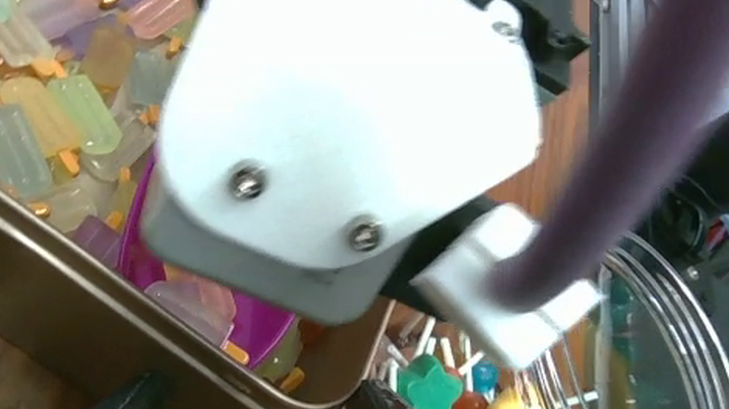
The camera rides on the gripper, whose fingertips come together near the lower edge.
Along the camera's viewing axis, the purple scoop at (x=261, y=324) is 17.2 centimeters out.
